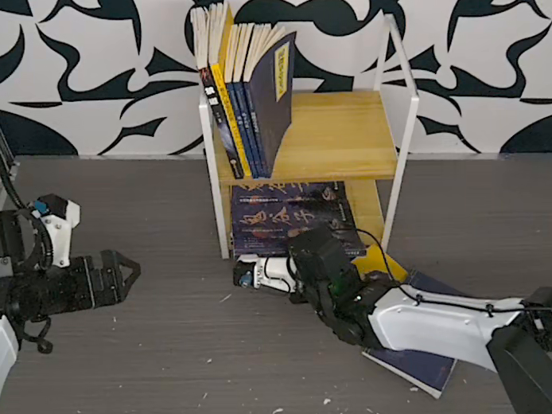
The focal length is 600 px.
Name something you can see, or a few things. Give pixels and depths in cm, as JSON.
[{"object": "blue book", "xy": [248, 57], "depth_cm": 82.2}, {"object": "large yellow book", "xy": [219, 69], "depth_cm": 77.8}, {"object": "black standing book on shelf", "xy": [204, 47], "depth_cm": 79.2}]
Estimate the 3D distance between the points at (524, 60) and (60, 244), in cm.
89.0
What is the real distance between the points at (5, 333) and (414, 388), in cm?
61.4
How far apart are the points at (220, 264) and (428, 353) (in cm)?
49.8
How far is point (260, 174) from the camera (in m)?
0.921
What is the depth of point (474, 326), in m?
0.566
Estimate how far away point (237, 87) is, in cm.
79.5
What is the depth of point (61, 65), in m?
1.119
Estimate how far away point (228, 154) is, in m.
0.884
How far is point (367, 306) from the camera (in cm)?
69.6
